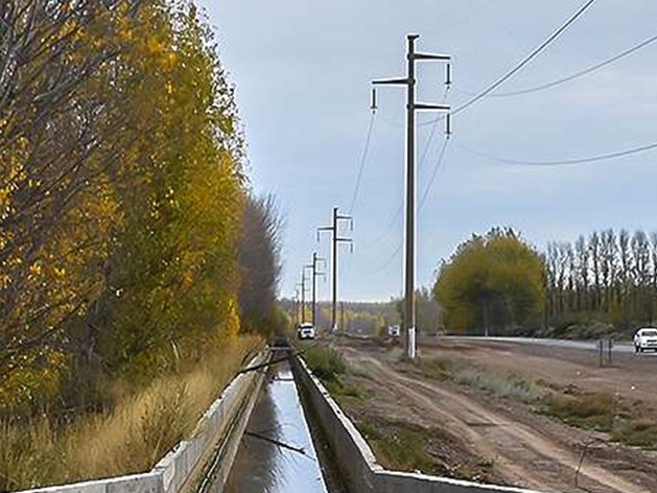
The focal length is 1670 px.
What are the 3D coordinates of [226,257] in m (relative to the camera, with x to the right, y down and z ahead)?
(-2.52, 0.27, 41.08)

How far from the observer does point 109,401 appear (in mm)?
26890

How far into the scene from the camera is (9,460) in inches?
670

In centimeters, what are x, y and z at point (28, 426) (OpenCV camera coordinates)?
(-369, 222, 2036)

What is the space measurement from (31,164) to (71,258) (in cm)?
181

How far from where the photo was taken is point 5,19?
20036 mm

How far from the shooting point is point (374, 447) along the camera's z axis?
24482 mm

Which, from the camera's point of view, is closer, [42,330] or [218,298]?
[42,330]

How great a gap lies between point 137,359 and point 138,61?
313 inches

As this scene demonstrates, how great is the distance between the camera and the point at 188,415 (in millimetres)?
24457

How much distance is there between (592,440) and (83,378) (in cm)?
884

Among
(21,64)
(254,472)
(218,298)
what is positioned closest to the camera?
(21,64)

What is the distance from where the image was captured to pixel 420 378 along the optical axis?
53.0 meters

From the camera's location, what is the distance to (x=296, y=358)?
69.9 meters

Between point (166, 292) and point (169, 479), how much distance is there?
1398 cm

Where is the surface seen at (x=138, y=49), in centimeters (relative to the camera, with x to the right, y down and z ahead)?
(-267, -276, 2354)

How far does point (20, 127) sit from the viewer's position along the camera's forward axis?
782 inches

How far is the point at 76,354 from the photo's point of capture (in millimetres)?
28685

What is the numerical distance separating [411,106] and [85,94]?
125 feet

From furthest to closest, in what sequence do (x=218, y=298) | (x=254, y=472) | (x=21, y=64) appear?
(x=218, y=298) → (x=254, y=472) → (x=21, y=64)

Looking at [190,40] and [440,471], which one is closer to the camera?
[440,471]

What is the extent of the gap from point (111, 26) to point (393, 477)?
25.7ft

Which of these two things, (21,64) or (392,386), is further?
(392,386)
